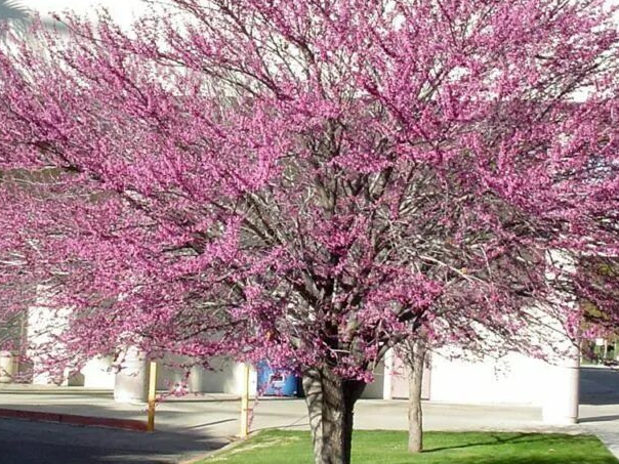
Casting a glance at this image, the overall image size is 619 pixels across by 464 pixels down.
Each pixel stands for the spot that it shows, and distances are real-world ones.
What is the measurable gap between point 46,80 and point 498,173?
3.23 metres

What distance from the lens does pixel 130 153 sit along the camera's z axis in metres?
7.53

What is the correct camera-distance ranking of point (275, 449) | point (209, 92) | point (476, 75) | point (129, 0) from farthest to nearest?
point (129, 0) > point (275, 449) > point (209, 92) > point (476, 75)

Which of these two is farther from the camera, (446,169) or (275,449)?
(275,449)

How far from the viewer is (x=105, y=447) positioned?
1681 cm

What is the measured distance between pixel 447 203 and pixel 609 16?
5.85 ft

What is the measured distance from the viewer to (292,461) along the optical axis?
1429 cm

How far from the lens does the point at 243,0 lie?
25.9 ft

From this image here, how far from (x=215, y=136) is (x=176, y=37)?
105 centimetres

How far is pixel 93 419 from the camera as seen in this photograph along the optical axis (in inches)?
789

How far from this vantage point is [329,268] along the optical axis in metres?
7.31

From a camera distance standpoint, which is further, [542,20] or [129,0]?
[129,0]

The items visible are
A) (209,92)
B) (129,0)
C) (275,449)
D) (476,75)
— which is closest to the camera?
(476,75)

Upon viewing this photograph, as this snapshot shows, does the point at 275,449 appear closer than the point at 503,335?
No

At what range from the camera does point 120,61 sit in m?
7.37

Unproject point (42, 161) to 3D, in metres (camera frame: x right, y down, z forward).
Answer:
(-1.77, -0.47, 7.69)

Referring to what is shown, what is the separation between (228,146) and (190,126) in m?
0.46

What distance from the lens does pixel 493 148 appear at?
7131 mm

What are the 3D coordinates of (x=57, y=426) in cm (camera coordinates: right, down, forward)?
(-411, 317, 1911)

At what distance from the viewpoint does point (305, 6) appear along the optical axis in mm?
7689

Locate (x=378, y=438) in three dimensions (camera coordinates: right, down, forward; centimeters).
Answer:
(101, 302, 1709)

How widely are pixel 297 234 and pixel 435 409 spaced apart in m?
17.3

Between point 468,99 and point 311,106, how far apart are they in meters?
0.97
